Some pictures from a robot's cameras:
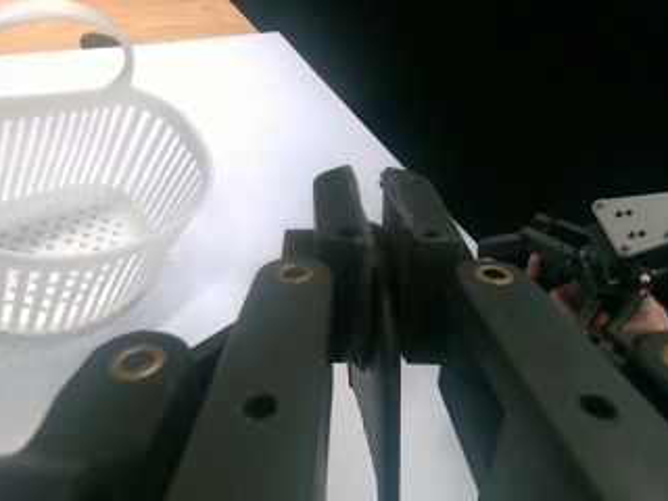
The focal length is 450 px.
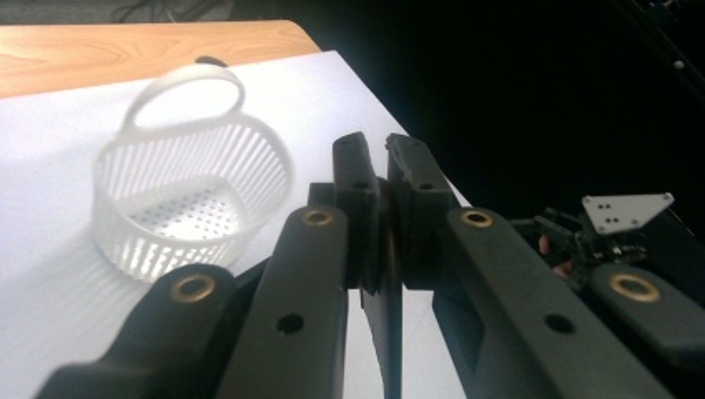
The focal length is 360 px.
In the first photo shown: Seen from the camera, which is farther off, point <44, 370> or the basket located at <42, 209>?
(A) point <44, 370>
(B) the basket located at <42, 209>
B
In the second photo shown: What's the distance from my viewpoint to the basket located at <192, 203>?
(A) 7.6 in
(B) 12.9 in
B
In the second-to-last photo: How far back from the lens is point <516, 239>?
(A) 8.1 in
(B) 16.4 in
B
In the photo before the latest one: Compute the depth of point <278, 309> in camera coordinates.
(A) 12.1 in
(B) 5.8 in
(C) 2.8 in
C
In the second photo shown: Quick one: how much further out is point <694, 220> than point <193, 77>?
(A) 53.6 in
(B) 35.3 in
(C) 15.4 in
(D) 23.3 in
B
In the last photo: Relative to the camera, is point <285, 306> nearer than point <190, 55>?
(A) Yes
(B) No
A
